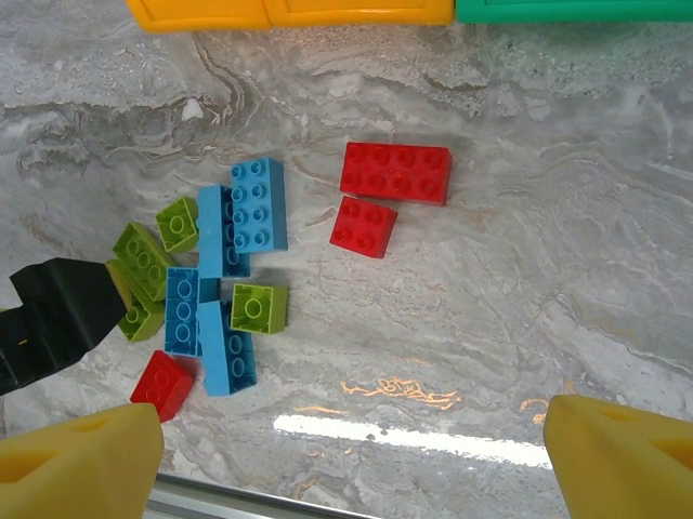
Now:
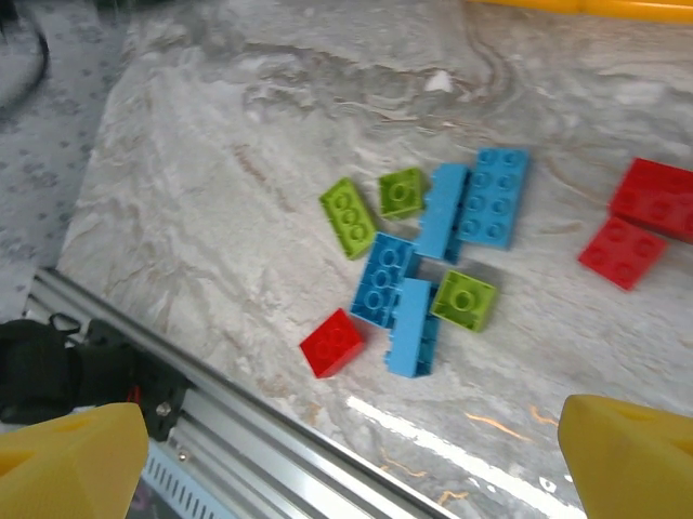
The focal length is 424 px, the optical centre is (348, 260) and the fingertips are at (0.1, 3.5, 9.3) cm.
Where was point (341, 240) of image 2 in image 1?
[144, 284]
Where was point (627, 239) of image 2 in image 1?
[360, 214]
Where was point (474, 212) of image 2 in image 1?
[240, 225]
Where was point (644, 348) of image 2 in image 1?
[405, 301]
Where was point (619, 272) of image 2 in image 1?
[362, 244]
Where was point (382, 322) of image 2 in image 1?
[195, 351]
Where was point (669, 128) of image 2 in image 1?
[373, 109]
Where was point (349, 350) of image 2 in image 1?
[174, 388]
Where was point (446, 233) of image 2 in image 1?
[221, 251]
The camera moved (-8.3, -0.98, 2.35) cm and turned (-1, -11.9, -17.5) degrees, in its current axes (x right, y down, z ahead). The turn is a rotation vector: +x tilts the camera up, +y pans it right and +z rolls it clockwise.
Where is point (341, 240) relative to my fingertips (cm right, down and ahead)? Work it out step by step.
Same point in image 1: (144, 284)
Lens distortion: small
With the camera's turn undone = (144, 284) rotated by (1, 11.9, 17.5) degrees = (246, 230)
Parallax in x = 246 - 341 = -95 px
Pixels from centre = 246 - 348 = -102 px
Depth = (focal length * move right - pixels from centre * move ahead) / parallax = (424 * (-8.3) - (-102) * 2.35) / (-95) = (-3519.2 - (-239.7)) / (-95) = -3279.5 / (-95) = 34.5 cm
Right of the camera = (x - centre x) * depth / focal length = (341 - 348) * 34.5 / 424 = -0.6 cm
Down from the camera = (y - centre y) * depth / focal length = (240 - 260) * 34.5 / 424 = -1.6 cm
From the fingertips = (right, down, depth) - fingertips = (-0.6, -1.6, 34.5) - (0.1, 3.5, 9.3) = (-0.7, -5.1, 25.2) cm
Between the fingers? no
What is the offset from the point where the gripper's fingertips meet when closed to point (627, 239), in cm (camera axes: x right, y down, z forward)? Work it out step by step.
Same point in image 1: (360, 214)
Lens distortion: small
With the camera's turn undone = (360, 214) rotated by (1, 11.9, 17.5) degrees = (464, 225)
Parallax in x = 464 - 627 = -163 px
Pixels from centre = 464 - 348 = 116 px
Depth = (focal length * move right - pixels from centre * move ahead) / parallax = (424 * (-8.3) - 116 * 2.35) / (-163) = (-3519.2 - 272.6) / (-163) = -3791.8 / (-163) = 23.3 cm
Right of the camera ≈ 15.5 cm
Down from the camera ≈ -1.1 cm
From the fingertips = (right, down, depth) - fingertips = (15.5, -1.1, 23.3) - (0.1, 3.5, 9.3) = (15.4, -4.6, 14.0) cm
Between the fingers? no
